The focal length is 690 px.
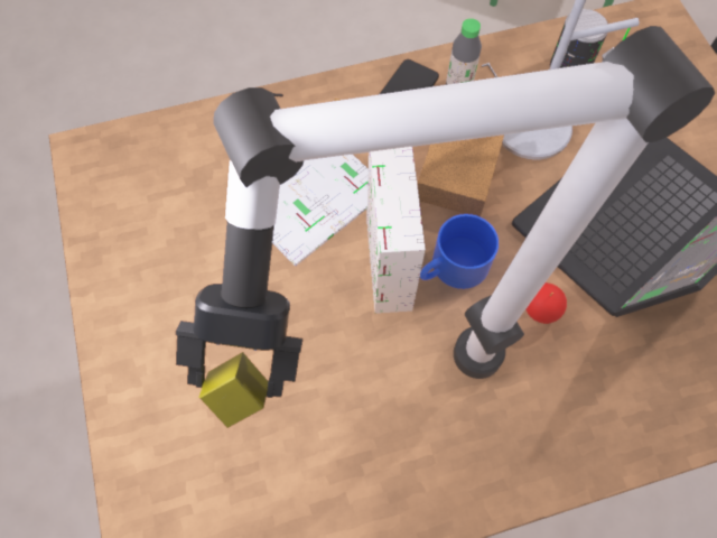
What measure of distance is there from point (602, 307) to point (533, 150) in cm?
29.3

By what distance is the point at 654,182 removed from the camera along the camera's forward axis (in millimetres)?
1145

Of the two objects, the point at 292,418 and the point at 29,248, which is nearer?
the point at 292,418

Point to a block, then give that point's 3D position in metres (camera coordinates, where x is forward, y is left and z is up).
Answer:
(234,390), at (0.641, 0.116, -0.114)

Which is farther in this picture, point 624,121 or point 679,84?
point 624,121

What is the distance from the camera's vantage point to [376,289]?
0.971 meters

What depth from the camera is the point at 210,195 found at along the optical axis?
1.143 m

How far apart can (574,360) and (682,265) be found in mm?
207

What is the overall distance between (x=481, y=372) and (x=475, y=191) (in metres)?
0.291

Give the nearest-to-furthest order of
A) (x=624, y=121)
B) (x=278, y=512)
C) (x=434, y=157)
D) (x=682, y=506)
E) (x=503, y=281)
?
(x=624, y=121)
(x=503, y=281)
(x=278, y=512)
(x=434, y=157)
(x=682, y=506)

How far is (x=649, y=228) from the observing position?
1.107 metres

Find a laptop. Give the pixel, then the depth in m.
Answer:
(644, 233), 1.103 m

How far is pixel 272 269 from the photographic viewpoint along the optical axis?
1.086 metres

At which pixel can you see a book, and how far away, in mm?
(319, 204), 1126 mm

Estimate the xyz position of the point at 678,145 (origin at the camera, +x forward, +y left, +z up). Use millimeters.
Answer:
(1191, -556, 215)

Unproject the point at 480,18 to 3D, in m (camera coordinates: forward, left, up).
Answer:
(2.474, -0.439, 0.904)

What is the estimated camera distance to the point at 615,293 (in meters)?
1.059

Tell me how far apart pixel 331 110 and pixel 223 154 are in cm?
69.0

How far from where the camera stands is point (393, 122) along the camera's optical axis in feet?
1.687

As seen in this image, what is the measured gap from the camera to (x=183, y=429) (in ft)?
3.213

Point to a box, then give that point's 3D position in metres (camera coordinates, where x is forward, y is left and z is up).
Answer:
[393,229], at (0.877, -0.045, 0.051)
